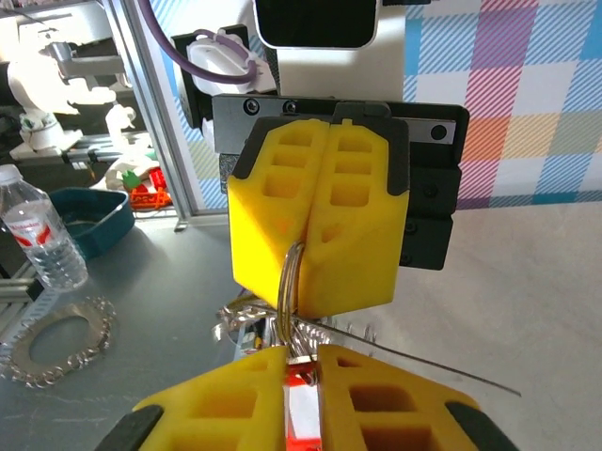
Q: Depth-wise, which is further back, the spot at (150, 339) or the spot at (600, 187)?
a) the spot at (600, 187) b) the spot at (150, 339)
A: a) the spot at (600, 187)
Q: Are the camera and the spot at (251, 196) separated by more than 8 inches?
a) No b) Yes
A: a) No
Q: What's the distance to the spot at (102, 380) from the camera position?
a) 19.4 inches b) 13.7 inches
A: a) 19.4 inches
Q: Estimate how far from the lens the spot at (230, 74) is.
a) 21.6 inches b) 14.3 inches c) 9.5 inches
A: b) 14.3 inches
